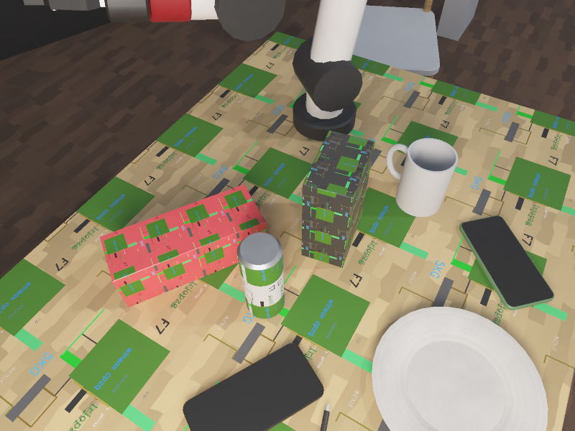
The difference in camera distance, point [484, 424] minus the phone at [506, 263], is -12.8 centimetres.
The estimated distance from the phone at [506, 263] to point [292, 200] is 33.4 centimetres.
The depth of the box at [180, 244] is 60.3 centimetres.
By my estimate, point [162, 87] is 225.4 centimetres from the camera.
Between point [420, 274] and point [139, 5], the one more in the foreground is point [139, 5].
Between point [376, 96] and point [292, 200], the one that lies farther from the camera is point [376, 96].
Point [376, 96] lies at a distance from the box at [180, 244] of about 52.2 centimetres.
